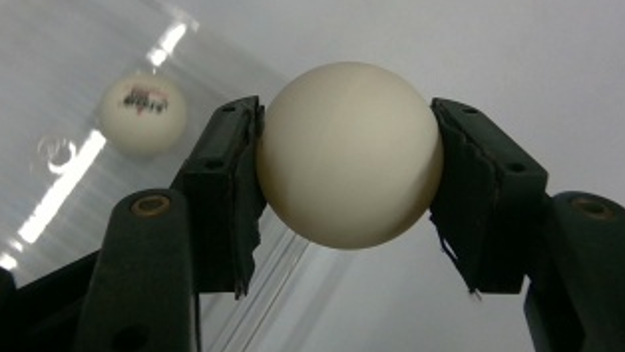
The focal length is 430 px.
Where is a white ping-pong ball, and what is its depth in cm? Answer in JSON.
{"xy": [142, 104], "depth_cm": 18.9}
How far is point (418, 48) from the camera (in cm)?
25.3
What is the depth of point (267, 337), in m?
0.22
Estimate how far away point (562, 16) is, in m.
0.27
